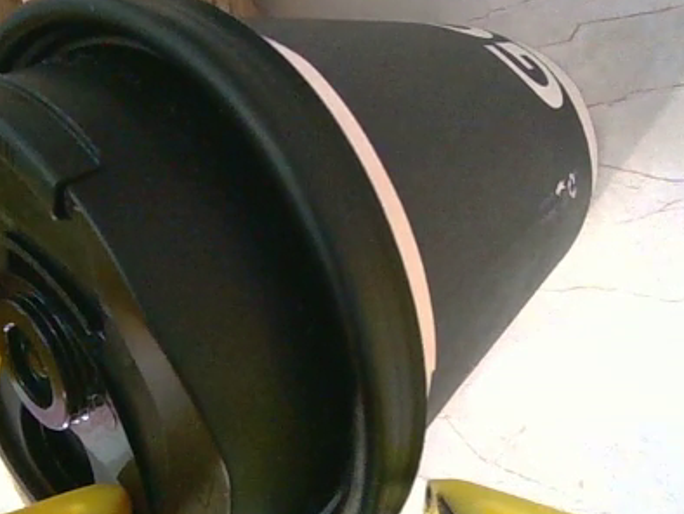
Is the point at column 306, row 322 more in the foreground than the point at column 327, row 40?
Yes
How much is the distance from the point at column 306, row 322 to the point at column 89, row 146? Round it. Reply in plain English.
Roughly 1 inch.
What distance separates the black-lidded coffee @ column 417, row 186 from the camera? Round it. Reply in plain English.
3 inches or so.
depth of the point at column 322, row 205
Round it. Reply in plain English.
Roughly 3 inches from the viewpoint.
